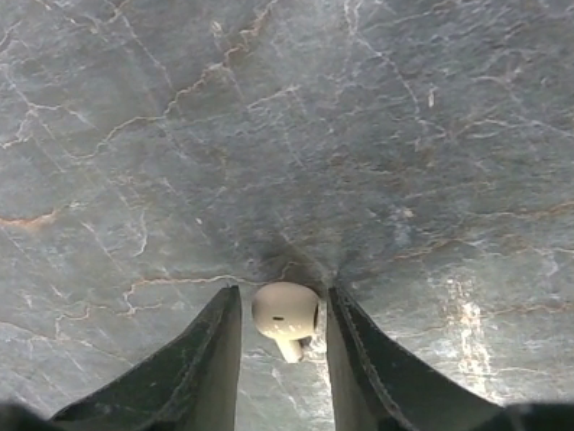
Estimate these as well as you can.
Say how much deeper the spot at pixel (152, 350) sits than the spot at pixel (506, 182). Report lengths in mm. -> 90mm
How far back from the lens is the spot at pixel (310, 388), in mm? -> 179mm
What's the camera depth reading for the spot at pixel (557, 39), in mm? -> 95mm
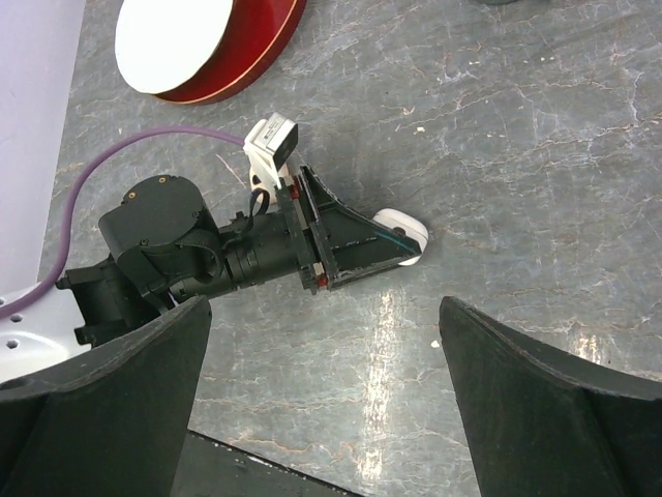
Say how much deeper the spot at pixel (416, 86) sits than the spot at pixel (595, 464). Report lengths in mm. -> 334mm
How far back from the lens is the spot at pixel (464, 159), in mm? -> 369mm
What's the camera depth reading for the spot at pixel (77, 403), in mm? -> 71mm
